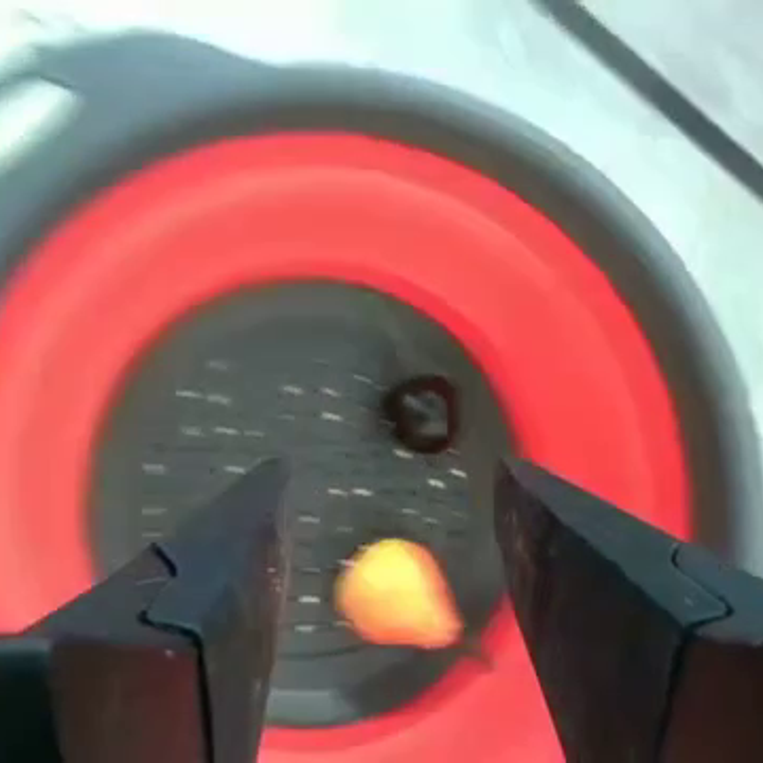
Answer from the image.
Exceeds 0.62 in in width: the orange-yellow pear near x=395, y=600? Yes
